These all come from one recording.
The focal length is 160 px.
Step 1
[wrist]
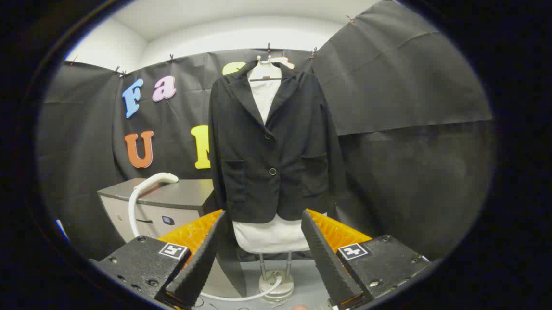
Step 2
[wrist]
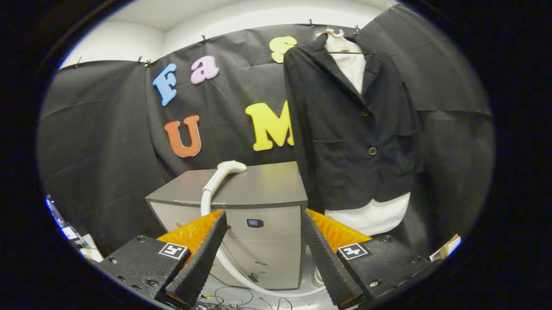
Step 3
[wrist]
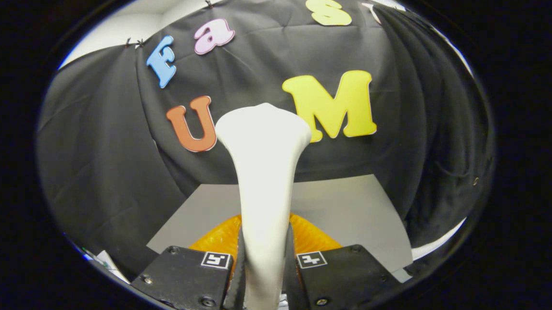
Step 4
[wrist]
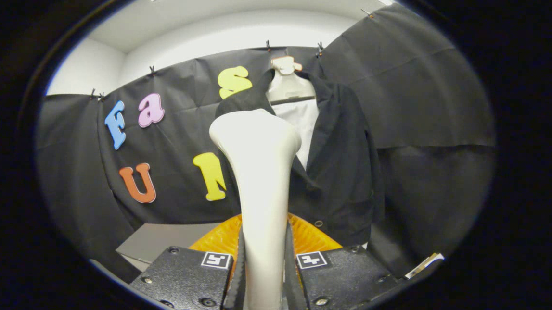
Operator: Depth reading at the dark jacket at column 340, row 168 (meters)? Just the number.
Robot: 0.37
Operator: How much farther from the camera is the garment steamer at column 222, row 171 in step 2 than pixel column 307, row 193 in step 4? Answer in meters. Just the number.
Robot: 0.11
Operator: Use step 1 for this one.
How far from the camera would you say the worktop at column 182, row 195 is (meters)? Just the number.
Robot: 0.42
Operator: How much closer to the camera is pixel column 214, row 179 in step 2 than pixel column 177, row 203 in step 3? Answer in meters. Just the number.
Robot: 0.40
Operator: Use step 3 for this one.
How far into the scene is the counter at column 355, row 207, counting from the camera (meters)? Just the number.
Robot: 0.27
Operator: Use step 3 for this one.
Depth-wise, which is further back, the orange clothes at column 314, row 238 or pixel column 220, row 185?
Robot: pixel column 220, row 185
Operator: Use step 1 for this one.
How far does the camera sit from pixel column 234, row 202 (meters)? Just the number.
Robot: 0.47
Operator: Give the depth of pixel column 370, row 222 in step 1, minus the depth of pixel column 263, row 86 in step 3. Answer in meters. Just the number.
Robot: 0.10
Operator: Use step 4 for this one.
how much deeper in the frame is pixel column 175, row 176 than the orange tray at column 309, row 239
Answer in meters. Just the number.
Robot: 0.65
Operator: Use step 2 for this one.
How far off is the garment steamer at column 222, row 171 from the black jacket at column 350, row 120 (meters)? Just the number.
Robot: 0.43
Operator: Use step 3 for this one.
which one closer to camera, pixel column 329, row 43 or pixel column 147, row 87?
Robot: pixel column 329, row 43
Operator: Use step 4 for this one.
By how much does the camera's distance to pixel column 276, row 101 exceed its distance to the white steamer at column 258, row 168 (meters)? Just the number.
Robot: 0.25
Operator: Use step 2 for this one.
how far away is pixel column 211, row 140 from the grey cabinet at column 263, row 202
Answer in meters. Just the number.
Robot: 0.72
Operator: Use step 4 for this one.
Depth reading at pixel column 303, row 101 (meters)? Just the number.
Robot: 0.37
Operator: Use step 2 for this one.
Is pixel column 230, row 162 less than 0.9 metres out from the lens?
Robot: Yes
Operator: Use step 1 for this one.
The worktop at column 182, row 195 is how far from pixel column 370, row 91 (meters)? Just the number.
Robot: 0.89
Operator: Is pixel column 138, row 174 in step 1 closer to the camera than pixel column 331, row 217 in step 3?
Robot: No
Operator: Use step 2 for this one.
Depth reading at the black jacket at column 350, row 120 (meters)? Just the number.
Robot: 0.39
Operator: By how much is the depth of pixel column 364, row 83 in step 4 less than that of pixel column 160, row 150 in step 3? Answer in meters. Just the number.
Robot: 0.14
